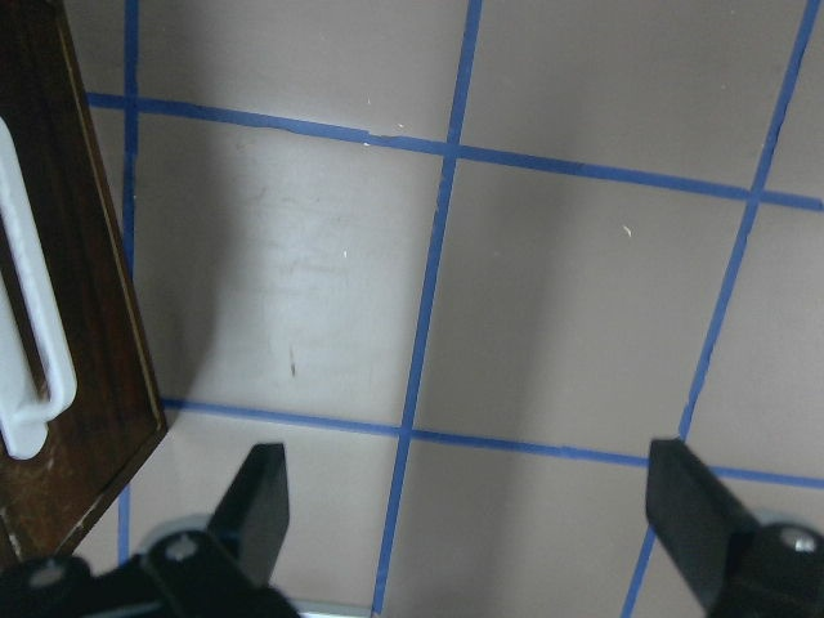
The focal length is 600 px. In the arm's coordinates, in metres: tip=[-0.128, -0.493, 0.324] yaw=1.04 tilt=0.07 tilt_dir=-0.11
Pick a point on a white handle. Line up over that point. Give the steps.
White handle: at (27, 412)
Where the gripper would land: (433, 243)
Gap right in the picture ≈ -0.220 m
Gap up in the picture ≈ -0.056 m
Picture right, in the arm's axes = (cos(yaw), sin(yaw)) = (cos(1.04), sin(1.04)) = (0.506, 0.862)
Picture up, in the arm's axes = (-sin(yaw), cos(yaw)) = (-0.862, 0.506)
Move = gap right × picture right + gap up × picture up = -0.220 × (0.506, 0.862) + (-0.056) × (-0.862, 0.506) = (-0.063, -0.218) m
Goal = tip + move = (-0.128, -0.493) + (-0.063, -0.218) = (-0.191, -0.711) m
Distance to move = √((-0.063)² + (-0.218)²) = 0.227 m
Lined up before the move (within 0.02 m)? 0.227 ≥ 0.02, so no
